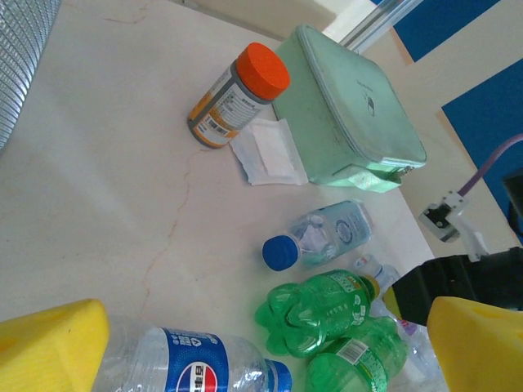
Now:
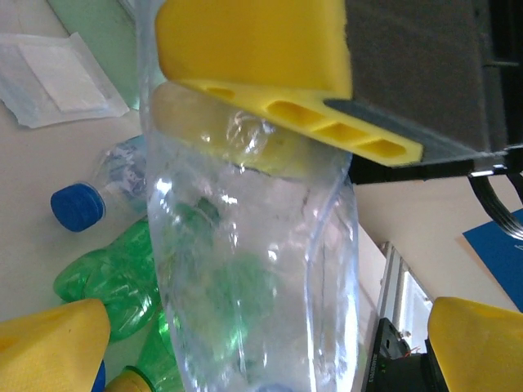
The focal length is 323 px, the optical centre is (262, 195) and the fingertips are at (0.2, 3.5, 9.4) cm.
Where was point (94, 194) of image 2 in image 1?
[296, 246]
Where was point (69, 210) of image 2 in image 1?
[278, 253]
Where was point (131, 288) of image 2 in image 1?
[314, 321]
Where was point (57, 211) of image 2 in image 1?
[268, 251]
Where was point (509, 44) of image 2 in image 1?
out of view
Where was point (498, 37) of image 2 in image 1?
out of view
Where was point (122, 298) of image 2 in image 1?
[306, 326]
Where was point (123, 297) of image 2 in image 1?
[307, 326]
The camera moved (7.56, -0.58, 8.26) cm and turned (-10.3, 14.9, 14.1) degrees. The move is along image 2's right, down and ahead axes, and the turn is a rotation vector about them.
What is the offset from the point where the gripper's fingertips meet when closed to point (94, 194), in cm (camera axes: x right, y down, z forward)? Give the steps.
Same point in image 1: (296, 246)
Lens distortion: small
Corrected for the turn = (296, 246) rotated by (10.3, -14.9, -14.1) degrees = (216, 188)
Disparity in x = 216 − 94 = 122 px
Pixels from centre = 216 − 262 = -46 px
Depth = (focal length × move right − pixels from centre × move ahead) / disparity = (323 × 7.56 − (-46) × 8.26) / 122 = (2441.88 − (-379.96)) / 122 = 2821.84 / 122 = 23.1 cm
Right of the camera = (x − centre x) × depth / focal length = (94 − 262) × 23.1 / 323 = -12.0 cm
Down from the camera = (y − centre y) × depth / focal length = (194 − 195) × 23.1 / 323 = -0.1 cm
From the fingertips = (right, down, depth) − fingertips = (-12.0, -0.1, 23.1) − (0.2, 3.5, 9.4) = (-12.2, -3.6, 13.7) cm
Is that point where the fingertips would close? no
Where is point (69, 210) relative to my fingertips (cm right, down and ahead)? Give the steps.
Same point in image 1: (278, 253)
Lens distortion: small
Corrected for the turn = (278, 253) rotated by (10.3, -14.9, -14.1) degrees = (201, 200)
Disparity in x = 201 − 69 = 132 px
Pixels from centre = 201 − 262 = -61 px
Depth = (focal length × move right − pixels from centre × move ahead) / disparity = (323 × 7.56 − (-61) × 8.26) / 132 = (2441.88 − (-503.86)) / 132 = 2945.74 / 132 = 22.3 cm
Right of the camera = (x − centre x) × depth / focal length = (69 − 262) × 22.3 / 323 = -13.3 cm
Down from the camera = (y − centre y) × depth / focal length = (210 − 195) × 22.3 / 323 = 1.0 cm
From the fingertips = (right, down, depth) − fingertips = (-13.3, 1.0, 22.3) − (0.2, 3.5, 9.4) = (-13.5, -2.5, 12.9) cm
Is that point where the fingertips would close? no
